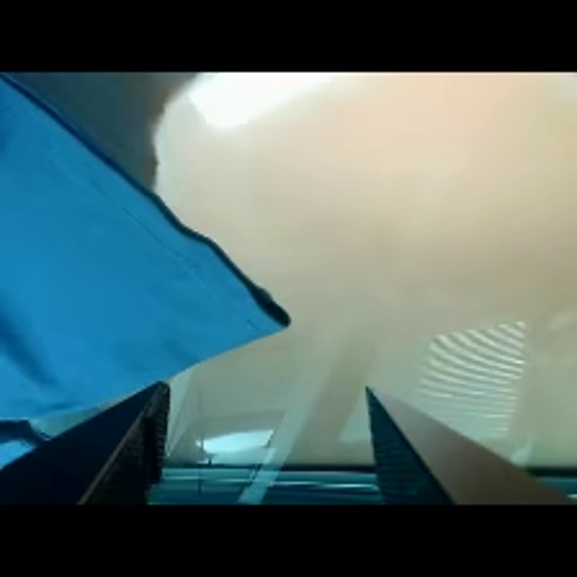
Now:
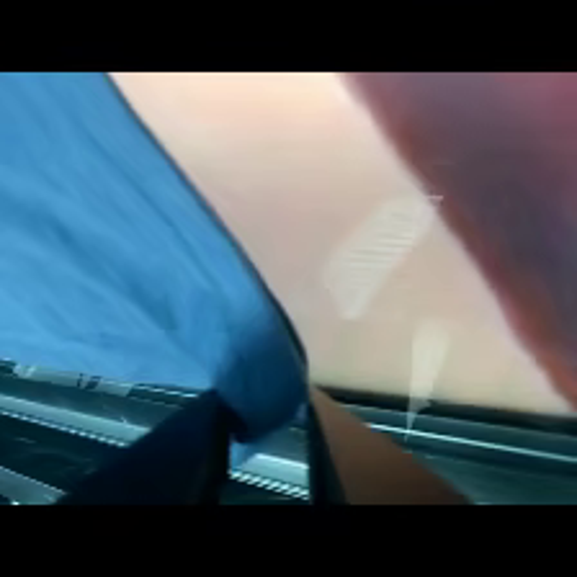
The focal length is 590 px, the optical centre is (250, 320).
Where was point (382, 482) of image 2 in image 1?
on the gripper
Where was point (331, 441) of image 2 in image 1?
on the gripper
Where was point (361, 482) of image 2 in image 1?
on the gripper
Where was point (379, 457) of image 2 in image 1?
on the gripper
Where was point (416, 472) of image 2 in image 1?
on the gripper
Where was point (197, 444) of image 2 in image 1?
on the gripper
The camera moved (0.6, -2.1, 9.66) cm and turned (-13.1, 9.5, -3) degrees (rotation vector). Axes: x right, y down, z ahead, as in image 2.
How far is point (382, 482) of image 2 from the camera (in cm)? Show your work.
In image 1: it moves with the camera, so can't triangulate
Depth ~ 10.6 cm
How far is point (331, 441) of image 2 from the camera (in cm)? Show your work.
In image 1: it moves with the camera, so can't triangulate
Depth ~ 12.9 cm
